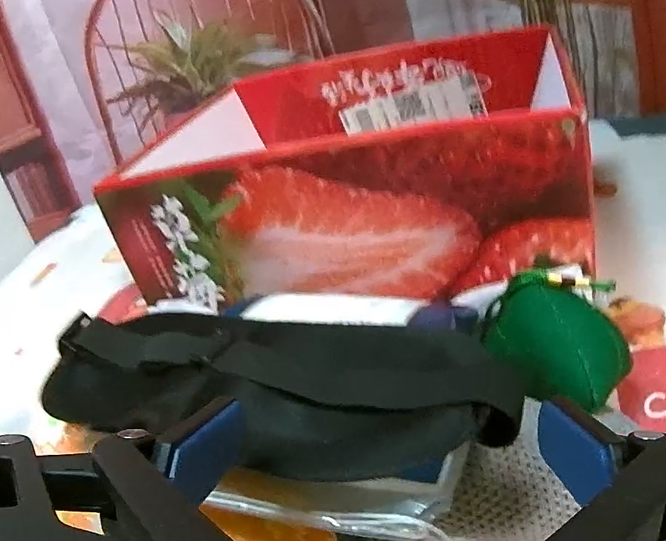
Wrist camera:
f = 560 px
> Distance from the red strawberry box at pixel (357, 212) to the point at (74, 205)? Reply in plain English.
Measured point to point, the point at (74, 205) and the red strawberry box at pixel (357, 212) are 84.8 cm apart.
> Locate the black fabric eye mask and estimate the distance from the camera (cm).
(296, 386), 18.4 cm
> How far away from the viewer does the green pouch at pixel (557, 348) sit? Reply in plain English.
The range from the camera to the green pouch at pixel (557, 348) is 22.5 cm.
